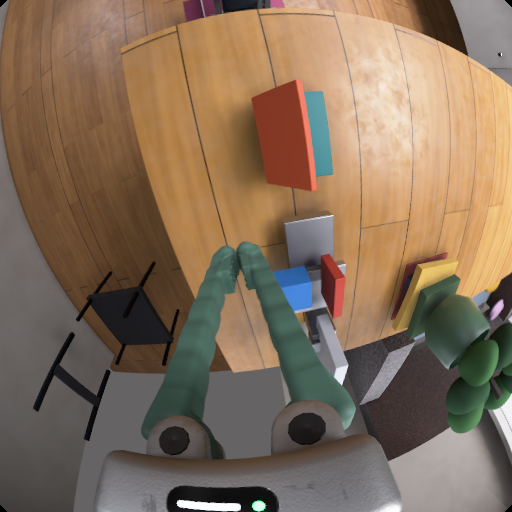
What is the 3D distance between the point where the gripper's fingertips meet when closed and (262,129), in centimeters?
21.1

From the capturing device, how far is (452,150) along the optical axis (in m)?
0.321

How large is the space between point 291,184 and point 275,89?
0.131 metres

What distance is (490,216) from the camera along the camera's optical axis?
417mm

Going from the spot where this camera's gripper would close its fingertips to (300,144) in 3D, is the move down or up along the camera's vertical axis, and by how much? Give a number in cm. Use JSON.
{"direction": "up", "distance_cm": 13.5}

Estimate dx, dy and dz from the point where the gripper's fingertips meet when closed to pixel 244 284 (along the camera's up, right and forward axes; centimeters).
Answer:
(-6.0, -1.1, 29.6)

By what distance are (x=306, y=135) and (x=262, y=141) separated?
90mm

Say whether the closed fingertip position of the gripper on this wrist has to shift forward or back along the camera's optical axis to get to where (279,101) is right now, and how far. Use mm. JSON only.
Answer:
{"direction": "forward", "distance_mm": 45}

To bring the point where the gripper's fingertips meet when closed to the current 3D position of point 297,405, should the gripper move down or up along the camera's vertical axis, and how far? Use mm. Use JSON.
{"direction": "down", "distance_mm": 37}

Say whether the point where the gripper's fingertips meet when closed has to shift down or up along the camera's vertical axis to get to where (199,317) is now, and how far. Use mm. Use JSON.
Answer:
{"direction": "down", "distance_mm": 27}

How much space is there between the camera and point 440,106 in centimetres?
26.9

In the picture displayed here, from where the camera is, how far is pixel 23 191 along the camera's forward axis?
1.059 metres

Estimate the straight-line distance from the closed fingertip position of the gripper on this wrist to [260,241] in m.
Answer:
0.249

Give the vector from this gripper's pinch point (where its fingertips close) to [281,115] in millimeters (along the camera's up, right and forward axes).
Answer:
(178, 46, 56)

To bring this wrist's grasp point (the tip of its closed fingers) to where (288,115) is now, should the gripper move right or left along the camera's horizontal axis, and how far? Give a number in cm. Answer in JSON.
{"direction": "right", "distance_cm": 5.4}

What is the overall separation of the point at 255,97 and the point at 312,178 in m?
0.148

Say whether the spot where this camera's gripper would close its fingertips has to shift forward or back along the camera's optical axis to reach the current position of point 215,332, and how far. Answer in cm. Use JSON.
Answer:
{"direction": "back", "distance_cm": 7.2}

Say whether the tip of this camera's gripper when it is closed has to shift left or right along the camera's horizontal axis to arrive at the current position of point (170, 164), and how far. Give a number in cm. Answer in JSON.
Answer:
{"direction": "left", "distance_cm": 13.4}

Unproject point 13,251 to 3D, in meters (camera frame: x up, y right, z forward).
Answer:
(0.040, -2.148, 1.022)

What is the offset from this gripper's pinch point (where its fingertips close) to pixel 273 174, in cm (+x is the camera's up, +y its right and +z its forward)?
(12.3, 4.0, 12.9)
